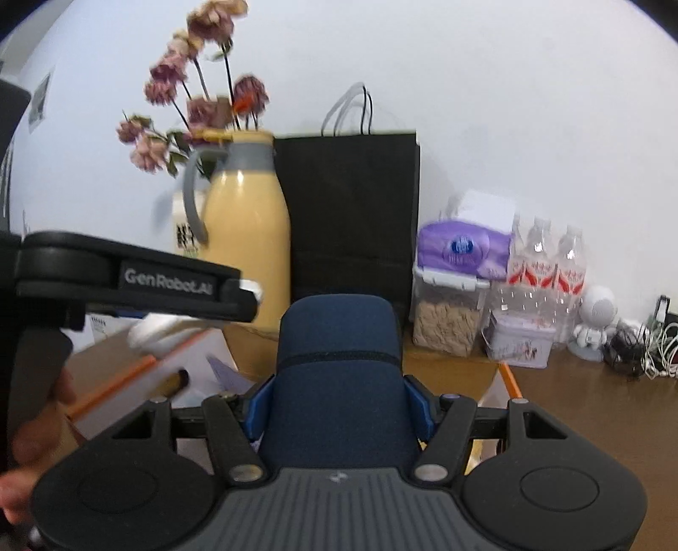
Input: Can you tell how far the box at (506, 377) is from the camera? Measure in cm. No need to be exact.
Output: 26 centimeters
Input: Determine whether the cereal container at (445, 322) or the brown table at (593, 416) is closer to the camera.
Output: The brown table
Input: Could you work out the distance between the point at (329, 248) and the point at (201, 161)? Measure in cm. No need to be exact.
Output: 30 centimeters
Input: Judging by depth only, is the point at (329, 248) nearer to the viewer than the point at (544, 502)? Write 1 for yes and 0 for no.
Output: 0
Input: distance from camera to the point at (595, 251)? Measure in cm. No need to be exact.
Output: 44 centimeters
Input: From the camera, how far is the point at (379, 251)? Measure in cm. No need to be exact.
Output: 47 centimeters
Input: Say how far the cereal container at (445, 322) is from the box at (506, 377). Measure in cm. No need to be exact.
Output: 19 centimeters
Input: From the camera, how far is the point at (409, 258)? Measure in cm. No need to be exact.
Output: 46 centimeters
